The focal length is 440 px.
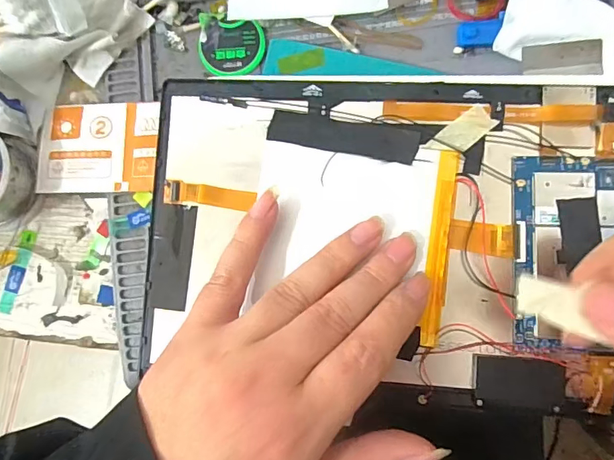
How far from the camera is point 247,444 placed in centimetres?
15.2

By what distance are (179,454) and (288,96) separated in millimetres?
169

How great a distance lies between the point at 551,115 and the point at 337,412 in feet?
0.56

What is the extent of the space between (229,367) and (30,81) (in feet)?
0.67

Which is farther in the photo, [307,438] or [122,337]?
[122,337]

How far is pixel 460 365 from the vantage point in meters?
0.21

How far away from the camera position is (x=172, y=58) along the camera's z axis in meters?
0.26

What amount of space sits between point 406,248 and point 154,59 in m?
0.18

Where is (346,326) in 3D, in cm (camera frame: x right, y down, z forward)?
(1.7, 4.0, 18.3)

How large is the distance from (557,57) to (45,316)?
308mm

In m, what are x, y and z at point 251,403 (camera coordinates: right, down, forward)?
(-0.019, 0.062, 0.156)

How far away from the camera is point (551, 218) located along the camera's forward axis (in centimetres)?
20.6

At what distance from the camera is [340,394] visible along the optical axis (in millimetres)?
162

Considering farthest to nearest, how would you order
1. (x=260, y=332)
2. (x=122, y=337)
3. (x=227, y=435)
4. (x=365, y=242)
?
(x=122, y=337), (x=365, y=242), (x=260, y=332), (x=227, y=435)

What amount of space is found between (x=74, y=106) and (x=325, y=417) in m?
0.22

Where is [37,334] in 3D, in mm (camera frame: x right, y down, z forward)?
(-149, 58, 245)

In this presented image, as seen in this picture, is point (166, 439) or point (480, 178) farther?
point (480, 178)

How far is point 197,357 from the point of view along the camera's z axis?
17.5cm

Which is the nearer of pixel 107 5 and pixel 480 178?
pixel 480 178

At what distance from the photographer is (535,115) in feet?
0.70

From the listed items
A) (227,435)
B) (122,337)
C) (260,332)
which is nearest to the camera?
(227,435)

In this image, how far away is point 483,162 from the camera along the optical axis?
8.51 inches

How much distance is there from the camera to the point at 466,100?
218 millimetres
